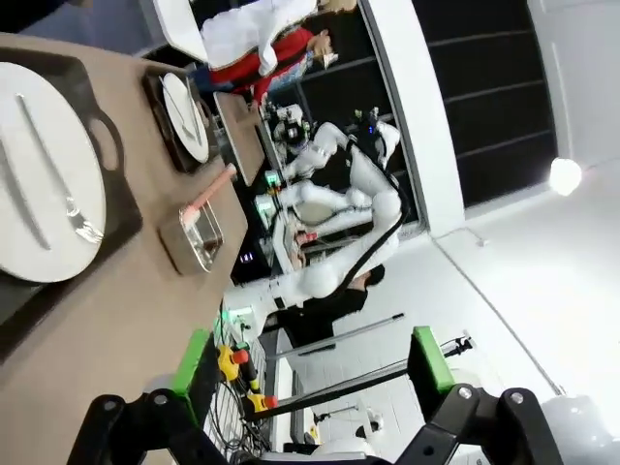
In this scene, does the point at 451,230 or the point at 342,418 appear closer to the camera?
the point at 342,418

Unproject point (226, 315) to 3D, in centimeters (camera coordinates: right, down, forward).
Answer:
(-27.4, 25.6, 112.5)

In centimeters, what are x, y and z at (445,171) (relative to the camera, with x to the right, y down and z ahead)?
(193.3, -93.8, 470.0)

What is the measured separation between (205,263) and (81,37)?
1.953m

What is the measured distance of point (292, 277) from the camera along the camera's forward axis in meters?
1.177

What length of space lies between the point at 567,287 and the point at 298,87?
3991mm

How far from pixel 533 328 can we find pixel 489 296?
0.702 meters

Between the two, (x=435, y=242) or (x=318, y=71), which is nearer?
(x=318, y=71)

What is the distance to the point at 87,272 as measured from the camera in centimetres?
35.7

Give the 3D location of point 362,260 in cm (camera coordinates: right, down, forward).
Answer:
(17.8, 7.3, 115.9)

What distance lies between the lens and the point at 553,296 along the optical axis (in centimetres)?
297.0

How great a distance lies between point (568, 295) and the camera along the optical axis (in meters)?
2.869

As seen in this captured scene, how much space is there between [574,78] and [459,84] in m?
1.826

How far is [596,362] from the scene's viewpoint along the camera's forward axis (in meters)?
2.089

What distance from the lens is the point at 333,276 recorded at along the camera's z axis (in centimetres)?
114.1

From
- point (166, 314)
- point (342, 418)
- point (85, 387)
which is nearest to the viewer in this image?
point (85, 387)

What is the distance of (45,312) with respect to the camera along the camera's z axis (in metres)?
0.269

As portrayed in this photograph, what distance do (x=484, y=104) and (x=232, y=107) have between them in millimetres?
3919

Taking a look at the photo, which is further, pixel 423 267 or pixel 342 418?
pixel 423 267

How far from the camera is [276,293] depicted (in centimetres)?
115.7

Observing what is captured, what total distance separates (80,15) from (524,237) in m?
5.121

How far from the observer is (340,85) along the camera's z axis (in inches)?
170.91

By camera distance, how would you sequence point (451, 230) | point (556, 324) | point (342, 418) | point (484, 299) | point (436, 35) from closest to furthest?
1. point (342, 418)
2. point (556, 324)
3. point (484, 299)
4. point (436, 35)
5. point (451, 230)
